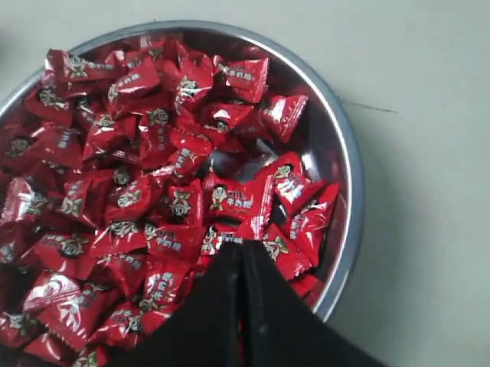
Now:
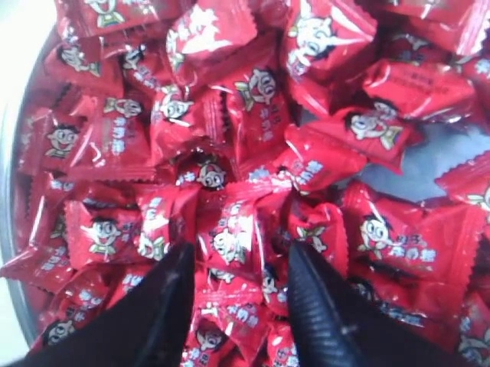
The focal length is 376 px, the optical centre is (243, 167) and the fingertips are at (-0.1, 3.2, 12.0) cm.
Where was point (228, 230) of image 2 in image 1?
[128, 191]
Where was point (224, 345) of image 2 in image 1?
[110, 293]
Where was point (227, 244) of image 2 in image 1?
[127, 199]
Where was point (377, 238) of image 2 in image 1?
[219, 197]
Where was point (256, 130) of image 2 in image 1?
[154, 140]
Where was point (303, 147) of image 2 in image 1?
[180, 142]
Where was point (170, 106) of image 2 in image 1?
[103, 122]
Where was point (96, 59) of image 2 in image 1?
[63, 96]
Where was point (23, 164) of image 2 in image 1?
out of view
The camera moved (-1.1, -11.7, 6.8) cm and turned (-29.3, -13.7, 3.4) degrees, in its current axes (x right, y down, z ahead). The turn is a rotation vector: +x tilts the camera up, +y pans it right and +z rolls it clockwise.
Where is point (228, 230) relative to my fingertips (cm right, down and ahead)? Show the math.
In image 1: (128, 191)
Lens distortion: small
Without the rotation = (128, 191) rotated by (29.3, 13.7, -3.4) degrees = (212, -6)
Shift in y = -6 - 230 = -236 px
Pixels from centre = -6 - 167 = -173 px
Depth = (focal length × move down - pixels from centre × move ahead) / shift = (376 × (-11.7) - (-173) × 6.8) / (-236) = (-4399.2 - (-1176.4)) / (-236) = -3222.8 / (-236) = 13.7 cm
Right of the camera = (x - centre x) × depth / focal length = (228 - 243) × 13.7 / 376 = -0.5 cm
Down from the camera = (y - centre y) × depth / focal length = (230 - 167) × 13.7 / 376 = 2.3 cm
From the fingertips = (right, down, depth) - fingertips = (-0.5, 2.3, 13.7) - (-0.1, 3.2, 12.0) = (-0.4, -0.9, 1.7) cm
Between the fingers? no
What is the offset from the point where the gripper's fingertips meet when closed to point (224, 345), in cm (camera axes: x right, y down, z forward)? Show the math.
In image 1: (110, 293)
Lens distortion: small
Without the rotation = (110, 293) rotated by (29.3, 13.7, -3.4) degrees = (211, 98)
Shift in y = 98 - 345 = -247 px
Pixels from centre = 98 - 167 = -69 px
Depth = (focal length × move down - pixels from centre × move ahead) / shift = (376 × (-11.7) - (-69) × 6.8) / (-247) = (-4399.2 - (-469.2)) / (-247) = -3930 / (-247) = 15.9 cm
Right of the camera = (x - centre x) × depth / focal length = (224 - 243) × 15.9 / 376 = -0.8 cm
Down from the camera = (y - centre y) × depth / focal length = (345 - 167) × 15.9 / 376 = 7.5 cm
From the fingertips = (right, down, depth) - fingertips = (-0.8, 7.5, 15.9) - (-0.1, 3.2, 12.0) = (-0.7, 4.3, 3.9) cm
Between the fingers? no
